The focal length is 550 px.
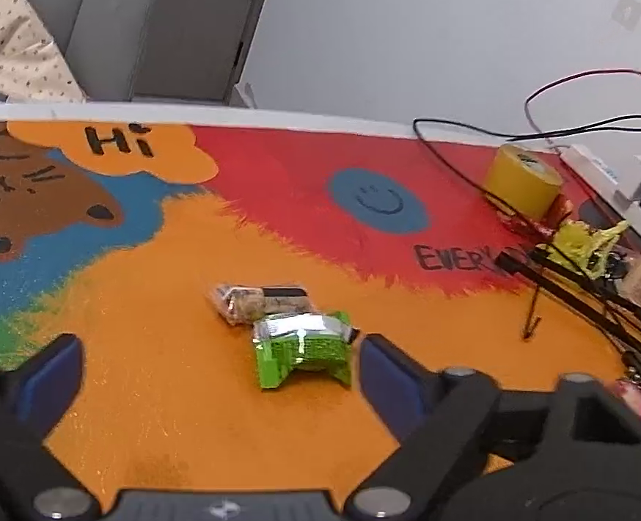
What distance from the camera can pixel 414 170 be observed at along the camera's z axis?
546 mm

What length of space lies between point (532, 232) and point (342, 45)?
1.140m

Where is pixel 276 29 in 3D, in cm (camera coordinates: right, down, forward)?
(-13.5, -80.6, 179.9)

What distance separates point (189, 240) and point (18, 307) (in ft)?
0.403

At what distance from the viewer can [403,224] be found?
460 millimetres

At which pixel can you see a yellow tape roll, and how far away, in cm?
(521, 180), 53.1 cm

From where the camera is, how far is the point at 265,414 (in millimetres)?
271

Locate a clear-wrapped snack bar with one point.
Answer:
[260,298]

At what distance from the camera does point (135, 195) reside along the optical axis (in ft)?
1.181

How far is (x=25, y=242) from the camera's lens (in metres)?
0.289

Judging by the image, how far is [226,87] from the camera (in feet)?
6.869

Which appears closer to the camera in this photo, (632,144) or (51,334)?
(51,334)

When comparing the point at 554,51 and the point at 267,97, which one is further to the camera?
the point at 267,97

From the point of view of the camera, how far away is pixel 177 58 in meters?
1.905

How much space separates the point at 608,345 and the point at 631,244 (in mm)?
275

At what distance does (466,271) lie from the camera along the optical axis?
0.438 m

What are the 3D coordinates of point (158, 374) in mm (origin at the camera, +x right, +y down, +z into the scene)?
(-80, 59, 264)

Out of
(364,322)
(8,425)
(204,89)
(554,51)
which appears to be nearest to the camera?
(8,425)

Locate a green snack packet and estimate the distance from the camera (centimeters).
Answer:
[302, 346], 28.3 centimeters

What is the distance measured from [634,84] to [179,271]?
83.7 cm
